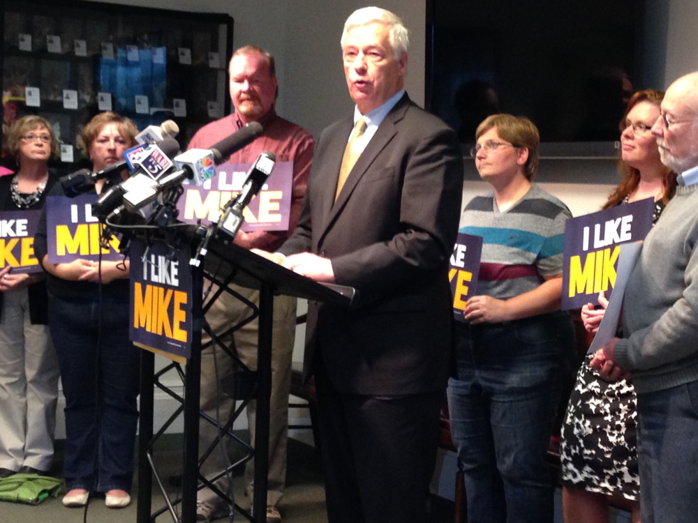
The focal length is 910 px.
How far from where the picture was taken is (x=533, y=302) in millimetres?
2938

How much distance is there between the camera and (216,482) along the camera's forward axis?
398 centimetres

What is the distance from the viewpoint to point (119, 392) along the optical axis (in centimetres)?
414

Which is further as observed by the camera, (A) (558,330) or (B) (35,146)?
(B) (35,146)

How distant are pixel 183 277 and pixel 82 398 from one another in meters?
2.38

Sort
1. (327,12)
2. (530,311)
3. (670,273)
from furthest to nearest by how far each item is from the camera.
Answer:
(327,12), (530,311), (670,273)

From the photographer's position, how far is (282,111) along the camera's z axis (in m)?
6.11

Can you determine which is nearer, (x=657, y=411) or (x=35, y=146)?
(x=657, y=411)

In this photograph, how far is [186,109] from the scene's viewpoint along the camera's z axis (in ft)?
19.1

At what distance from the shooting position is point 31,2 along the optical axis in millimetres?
5465

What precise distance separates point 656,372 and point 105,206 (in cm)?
129

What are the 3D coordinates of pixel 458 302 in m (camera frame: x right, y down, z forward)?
(0.36, 0.13, 2.98)

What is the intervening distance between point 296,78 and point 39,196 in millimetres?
2118

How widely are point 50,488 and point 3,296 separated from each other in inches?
37.6

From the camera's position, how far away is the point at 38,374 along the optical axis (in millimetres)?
4469

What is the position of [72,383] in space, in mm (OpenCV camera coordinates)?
(-1262, 559, 4145)

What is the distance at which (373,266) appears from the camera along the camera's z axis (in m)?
2.09

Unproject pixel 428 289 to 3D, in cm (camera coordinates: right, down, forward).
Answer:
(20, 7, 222)

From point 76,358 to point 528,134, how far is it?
7.42 feet

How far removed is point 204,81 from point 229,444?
236cm

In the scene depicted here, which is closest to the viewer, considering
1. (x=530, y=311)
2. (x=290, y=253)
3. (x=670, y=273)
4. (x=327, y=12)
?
(x=670, y=273)

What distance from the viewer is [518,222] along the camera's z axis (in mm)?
3061

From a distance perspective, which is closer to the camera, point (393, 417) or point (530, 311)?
point (393, 417)
